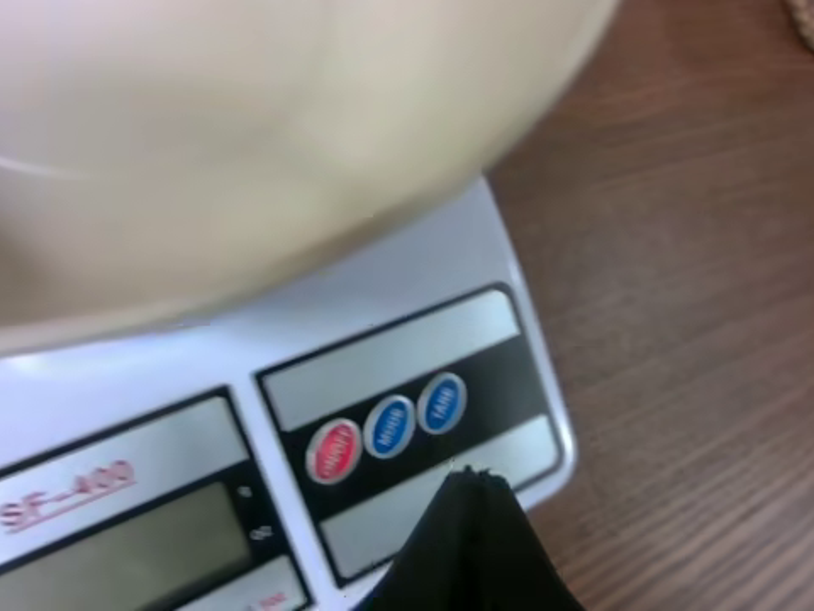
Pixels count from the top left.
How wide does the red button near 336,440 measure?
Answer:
0.012 metres
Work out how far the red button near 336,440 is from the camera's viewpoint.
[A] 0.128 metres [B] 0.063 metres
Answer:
A
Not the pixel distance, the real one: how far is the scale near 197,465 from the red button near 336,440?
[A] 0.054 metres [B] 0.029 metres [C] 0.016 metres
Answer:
B
